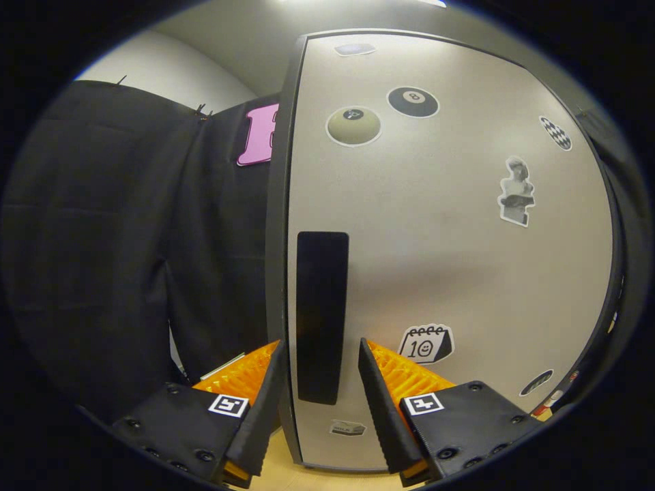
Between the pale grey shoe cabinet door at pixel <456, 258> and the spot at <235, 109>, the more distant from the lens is the spot at <235, 109>.
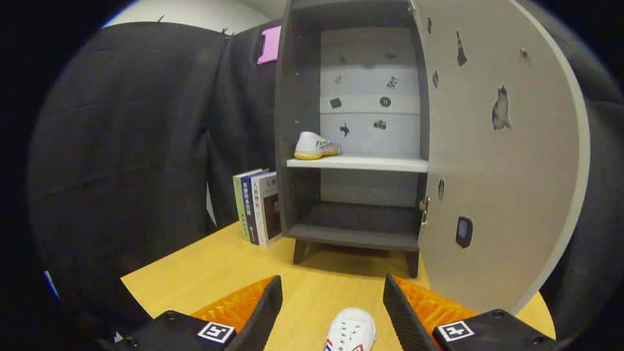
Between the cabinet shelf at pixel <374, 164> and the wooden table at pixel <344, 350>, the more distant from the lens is the cabinet shelf.
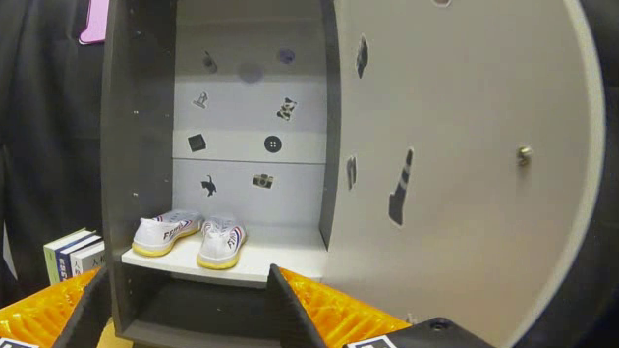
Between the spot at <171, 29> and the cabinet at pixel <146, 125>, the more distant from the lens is the spot at <171, 29>.
